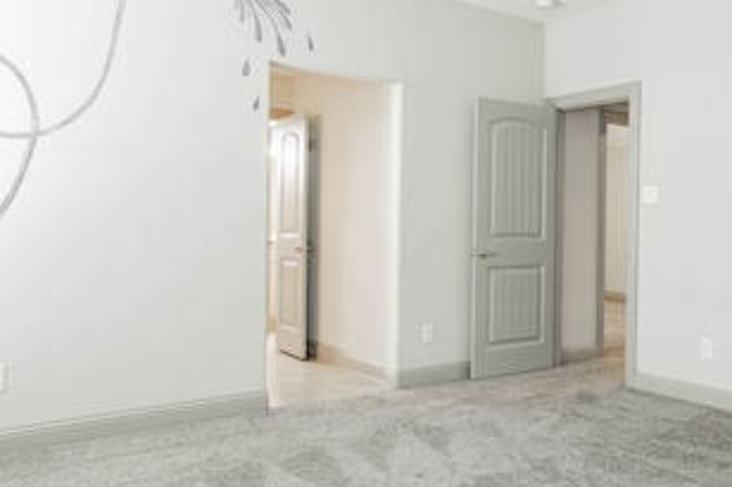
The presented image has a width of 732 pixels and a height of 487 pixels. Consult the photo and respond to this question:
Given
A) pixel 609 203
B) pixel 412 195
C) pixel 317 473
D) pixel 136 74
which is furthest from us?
pixel 609 203

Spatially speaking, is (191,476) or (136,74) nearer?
(191,476)

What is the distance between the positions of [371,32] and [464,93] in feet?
2.71

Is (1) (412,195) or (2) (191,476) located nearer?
(2) (191,476)

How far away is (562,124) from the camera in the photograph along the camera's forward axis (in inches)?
213

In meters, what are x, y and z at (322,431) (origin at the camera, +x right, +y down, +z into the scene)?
(-0.20, 1.02, 3.94)

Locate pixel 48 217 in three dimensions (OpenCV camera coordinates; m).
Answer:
(-1.50, -0.14, 3.81)

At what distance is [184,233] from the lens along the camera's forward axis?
4.12 meters

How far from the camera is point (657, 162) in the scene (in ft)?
14.6

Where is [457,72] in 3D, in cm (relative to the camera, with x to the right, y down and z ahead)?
(69, -125, 499)

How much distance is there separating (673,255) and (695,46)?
1.39 metres

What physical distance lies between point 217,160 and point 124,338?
1.07m

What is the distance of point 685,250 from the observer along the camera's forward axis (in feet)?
13.9

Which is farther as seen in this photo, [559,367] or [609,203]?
[609,203]

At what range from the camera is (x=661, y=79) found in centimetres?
439

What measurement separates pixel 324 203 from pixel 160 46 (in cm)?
213

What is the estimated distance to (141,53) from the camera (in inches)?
157

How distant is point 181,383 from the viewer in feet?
13.7

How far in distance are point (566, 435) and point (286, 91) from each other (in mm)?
4285

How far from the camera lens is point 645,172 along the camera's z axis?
453 centimetres

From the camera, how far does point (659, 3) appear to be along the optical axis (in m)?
4.40

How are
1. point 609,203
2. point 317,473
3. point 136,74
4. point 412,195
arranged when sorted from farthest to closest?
1. point 609,203
2. point 412,195
3. point 136,74
4. point 317,473

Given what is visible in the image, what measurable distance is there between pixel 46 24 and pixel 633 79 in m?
3.51
